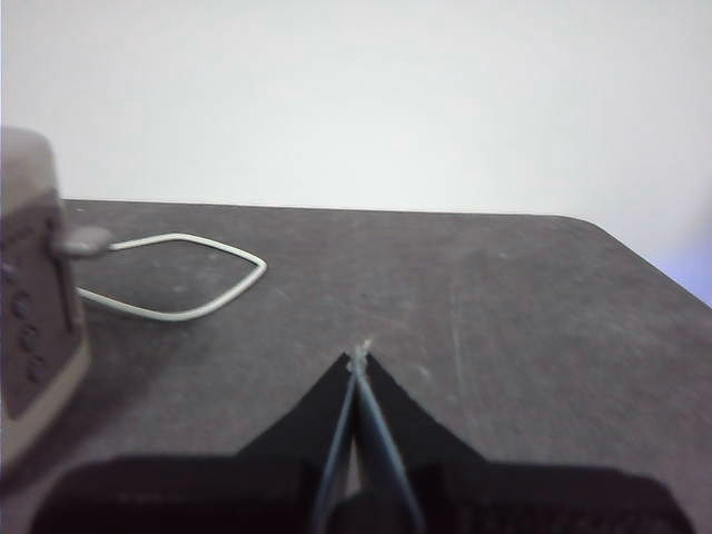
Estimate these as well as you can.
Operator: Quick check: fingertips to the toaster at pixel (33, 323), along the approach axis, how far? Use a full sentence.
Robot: Ignoring sideways offset, the toaster at pixel (33, 323) is ahead of the fingertips along the gripper's axis by 0.133 m.
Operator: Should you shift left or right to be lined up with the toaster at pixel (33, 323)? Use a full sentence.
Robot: Horizontally, the toaster at pixel (33, 323) is offset from the gripper to the left.
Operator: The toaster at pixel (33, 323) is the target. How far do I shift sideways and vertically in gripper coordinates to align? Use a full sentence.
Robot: It's 0.182 m to the left and 0.058 m down in the gripper's frame.
